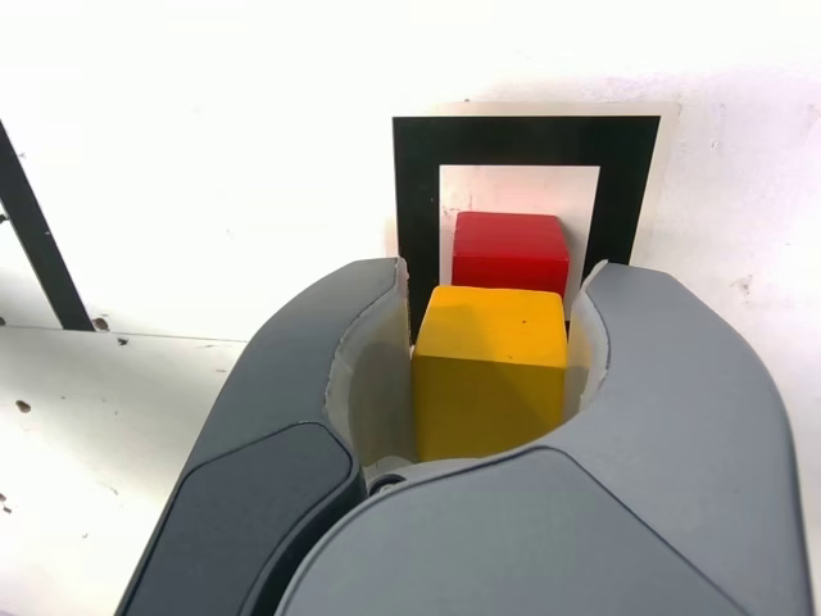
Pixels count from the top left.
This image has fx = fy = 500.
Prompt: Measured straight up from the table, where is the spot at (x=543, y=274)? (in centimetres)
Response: approx. 4.0 centimetres

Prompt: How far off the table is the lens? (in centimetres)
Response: approx. 19.7 centimetres

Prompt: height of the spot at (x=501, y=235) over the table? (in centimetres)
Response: approx. 2.3 centimetres

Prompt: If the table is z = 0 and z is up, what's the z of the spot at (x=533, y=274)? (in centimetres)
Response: approx. 4.0 centimetres

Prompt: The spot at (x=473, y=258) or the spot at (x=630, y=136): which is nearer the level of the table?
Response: the spot at (x=630, y=136)

